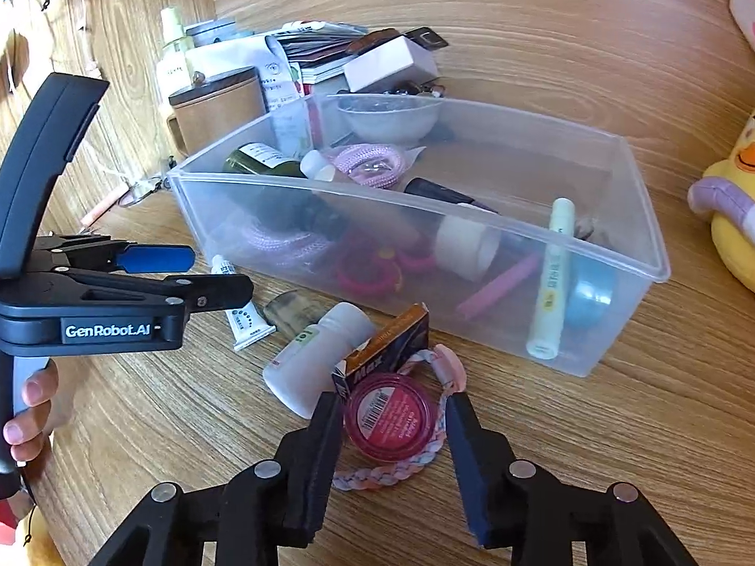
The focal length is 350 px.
Measured from the camera, the farther of the pink round jar and the white ointment tube is the white ointment tube.
The straight-line distance between the small orange-and-blue box at (392, 346) and the white ointment tube at (241, 321) is 8.8 centimetres.
A gripper closing on the pink round jar needs an opening of about 3.5 centimetres.
The z-distance from the camera to the white pill bottle is 13.7 centimetres.
